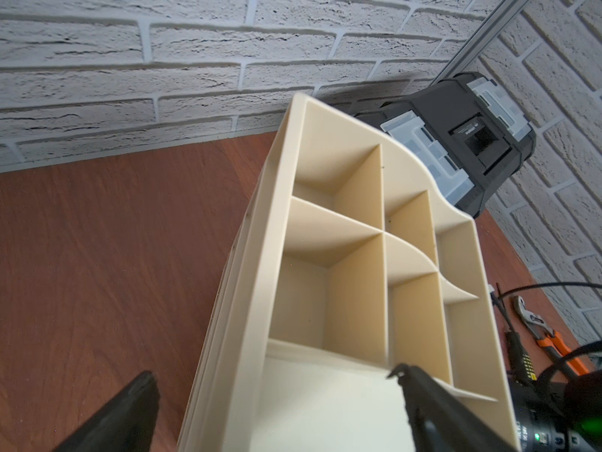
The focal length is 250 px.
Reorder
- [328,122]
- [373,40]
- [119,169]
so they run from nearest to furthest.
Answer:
[328,122] < [119,169] < [373,40]

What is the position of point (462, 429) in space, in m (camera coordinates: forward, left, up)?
(0.067, -0.041, -0.049)

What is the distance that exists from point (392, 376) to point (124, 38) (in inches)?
15.63

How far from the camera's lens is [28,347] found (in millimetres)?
250

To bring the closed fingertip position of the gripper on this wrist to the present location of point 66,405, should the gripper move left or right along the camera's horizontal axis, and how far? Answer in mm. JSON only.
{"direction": "left", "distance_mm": 241}

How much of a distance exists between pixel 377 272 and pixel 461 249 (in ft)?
0.347

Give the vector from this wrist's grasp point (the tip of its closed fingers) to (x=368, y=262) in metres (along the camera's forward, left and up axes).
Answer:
(0.059, -0.046, 0.032)

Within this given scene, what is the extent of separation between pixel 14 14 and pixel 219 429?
36.9 centimetres

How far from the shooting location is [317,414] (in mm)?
134

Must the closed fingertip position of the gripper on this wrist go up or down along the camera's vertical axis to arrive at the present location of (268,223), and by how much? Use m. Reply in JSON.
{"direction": "up", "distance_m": 0.054}

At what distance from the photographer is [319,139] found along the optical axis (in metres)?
0.164

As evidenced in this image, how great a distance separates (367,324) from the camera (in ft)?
0.460

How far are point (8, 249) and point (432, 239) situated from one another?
0.452m

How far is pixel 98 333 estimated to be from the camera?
0.909 feet

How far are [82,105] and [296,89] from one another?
1.111 feet

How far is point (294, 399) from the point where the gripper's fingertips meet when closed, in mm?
50

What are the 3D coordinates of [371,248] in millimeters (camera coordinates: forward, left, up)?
(154, -41, -13)

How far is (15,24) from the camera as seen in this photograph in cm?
22.4

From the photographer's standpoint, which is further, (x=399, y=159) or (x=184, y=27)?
(x=184, y=27)

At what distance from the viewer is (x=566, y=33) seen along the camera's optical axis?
1.814 ft

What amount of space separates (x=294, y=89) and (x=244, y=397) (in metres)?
0.502

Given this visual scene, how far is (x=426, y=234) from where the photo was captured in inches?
7.22

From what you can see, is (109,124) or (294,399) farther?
(109,124)

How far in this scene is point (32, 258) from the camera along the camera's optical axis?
0.282 meters

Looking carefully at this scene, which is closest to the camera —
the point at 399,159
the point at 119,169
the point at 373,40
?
the point at 399,159

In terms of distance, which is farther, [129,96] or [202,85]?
[202,85]

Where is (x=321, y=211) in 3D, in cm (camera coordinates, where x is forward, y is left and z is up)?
(13.5, -1.0, 0.7)
